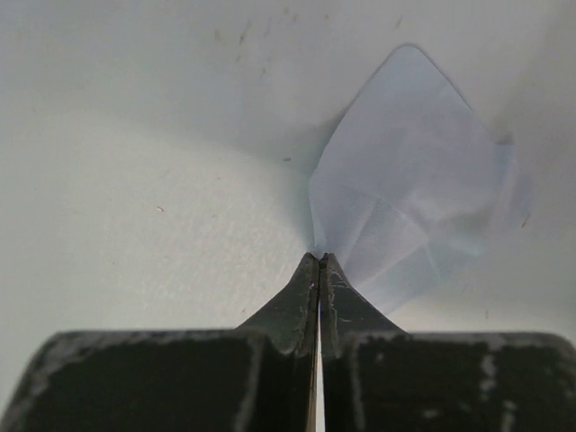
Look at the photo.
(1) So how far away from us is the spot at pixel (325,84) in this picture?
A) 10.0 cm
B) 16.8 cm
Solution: B
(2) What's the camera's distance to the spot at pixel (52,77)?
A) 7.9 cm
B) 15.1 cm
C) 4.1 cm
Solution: B
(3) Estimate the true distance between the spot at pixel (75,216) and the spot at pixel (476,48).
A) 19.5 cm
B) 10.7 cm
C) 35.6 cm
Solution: A
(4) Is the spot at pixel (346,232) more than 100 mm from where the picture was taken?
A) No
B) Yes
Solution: B
